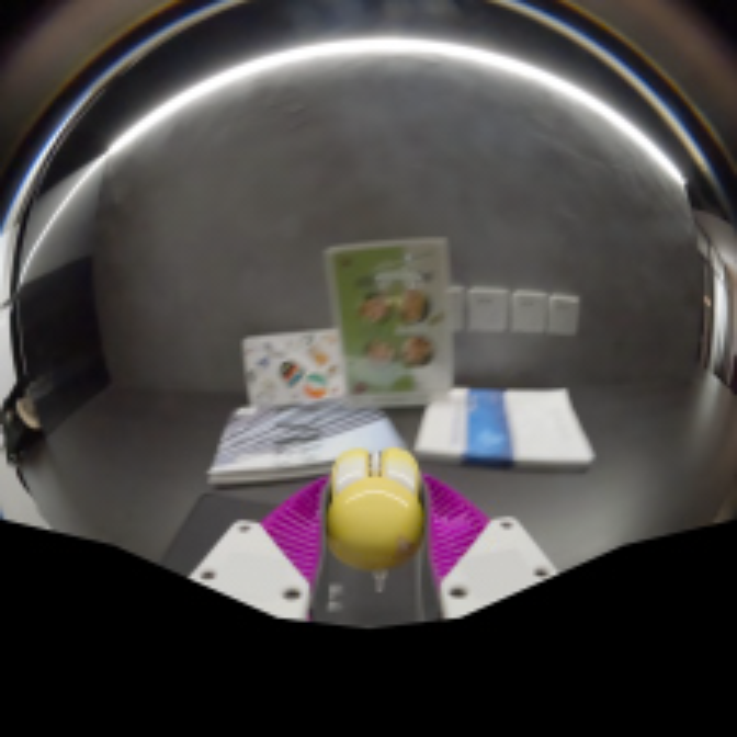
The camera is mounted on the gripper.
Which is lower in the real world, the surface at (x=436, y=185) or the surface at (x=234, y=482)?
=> The surface at (x=234, y=482) is lower.
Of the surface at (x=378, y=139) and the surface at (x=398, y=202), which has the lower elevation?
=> It's the surface at (x=398, y=202).
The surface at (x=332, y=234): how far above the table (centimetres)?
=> It's 35.1 centimetres up.
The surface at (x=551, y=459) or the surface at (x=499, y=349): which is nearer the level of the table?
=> The surface at (x=551, y=459) is lower.
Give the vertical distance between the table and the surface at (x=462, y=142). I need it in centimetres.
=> It's 57.3 centimetres up.
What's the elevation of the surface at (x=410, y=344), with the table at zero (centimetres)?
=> It's 13.7 centimetres up.
